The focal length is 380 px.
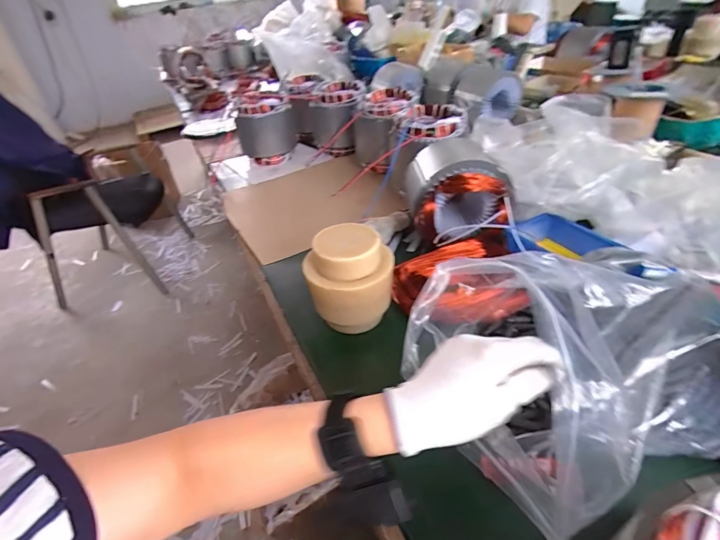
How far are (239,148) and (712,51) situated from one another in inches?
67.02

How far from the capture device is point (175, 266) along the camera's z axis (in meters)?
2.220

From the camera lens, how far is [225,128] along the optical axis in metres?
1.432

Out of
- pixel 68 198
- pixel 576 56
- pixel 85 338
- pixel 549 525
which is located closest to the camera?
pixel 549 525

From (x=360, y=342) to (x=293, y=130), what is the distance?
2.939 ft

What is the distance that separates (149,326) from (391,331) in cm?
177.2

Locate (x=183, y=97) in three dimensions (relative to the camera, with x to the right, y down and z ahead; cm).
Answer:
(-97.7, -95.0, 207.9)

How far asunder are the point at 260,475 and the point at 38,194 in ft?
6.361

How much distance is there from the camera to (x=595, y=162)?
60.8cm

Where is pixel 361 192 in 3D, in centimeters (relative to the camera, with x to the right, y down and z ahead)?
(0.3, -18.0, 88.2)

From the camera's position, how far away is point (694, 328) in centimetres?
35.5

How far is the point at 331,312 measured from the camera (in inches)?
19.40

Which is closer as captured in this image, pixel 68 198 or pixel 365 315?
pixel 365 315

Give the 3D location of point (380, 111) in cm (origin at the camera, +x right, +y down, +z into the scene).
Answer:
(4.6, -37.3, 90.2)

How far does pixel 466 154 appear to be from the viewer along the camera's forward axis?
0.610 metres

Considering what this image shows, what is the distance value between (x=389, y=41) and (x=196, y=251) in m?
1.631

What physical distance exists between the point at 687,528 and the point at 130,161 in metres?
2.627

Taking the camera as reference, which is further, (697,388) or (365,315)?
(365,315)

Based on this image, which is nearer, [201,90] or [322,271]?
[322,271]

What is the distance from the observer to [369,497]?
0.279 m

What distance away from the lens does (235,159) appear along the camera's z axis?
1.184 metres

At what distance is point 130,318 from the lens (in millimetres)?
1964

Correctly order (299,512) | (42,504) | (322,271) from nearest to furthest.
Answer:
(42,504) < (322,271) < (299,512)
